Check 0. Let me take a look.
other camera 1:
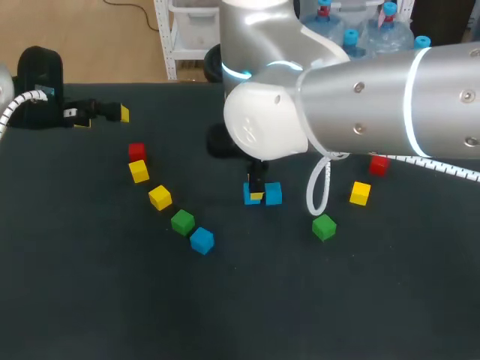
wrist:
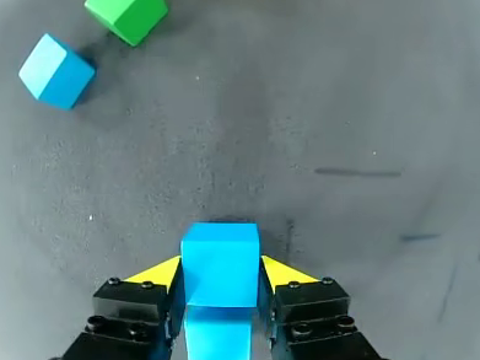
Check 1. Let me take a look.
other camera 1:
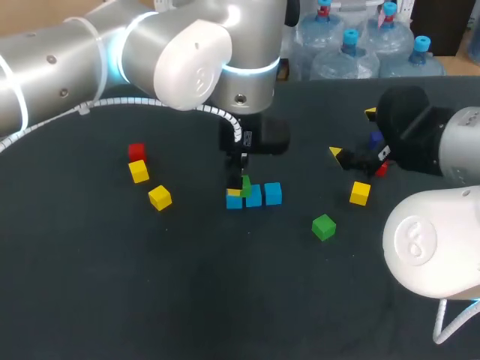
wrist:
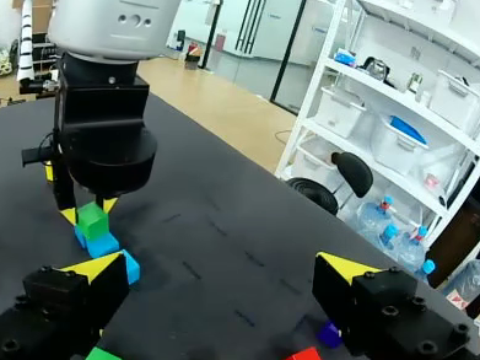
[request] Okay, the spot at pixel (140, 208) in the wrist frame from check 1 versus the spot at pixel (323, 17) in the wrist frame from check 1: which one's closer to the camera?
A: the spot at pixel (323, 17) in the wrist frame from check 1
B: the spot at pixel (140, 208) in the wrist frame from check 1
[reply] B
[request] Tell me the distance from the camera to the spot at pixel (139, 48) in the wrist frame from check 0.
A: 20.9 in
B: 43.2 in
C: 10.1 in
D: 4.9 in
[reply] D
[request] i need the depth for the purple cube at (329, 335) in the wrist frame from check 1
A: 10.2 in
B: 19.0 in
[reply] A
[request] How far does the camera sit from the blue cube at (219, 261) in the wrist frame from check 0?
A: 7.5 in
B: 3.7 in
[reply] B
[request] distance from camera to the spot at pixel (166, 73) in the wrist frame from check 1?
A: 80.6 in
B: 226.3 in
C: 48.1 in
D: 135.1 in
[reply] D
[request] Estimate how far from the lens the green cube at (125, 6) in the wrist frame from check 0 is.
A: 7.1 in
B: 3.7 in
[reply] B
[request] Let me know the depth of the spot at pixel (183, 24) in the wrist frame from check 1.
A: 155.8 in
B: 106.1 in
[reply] A
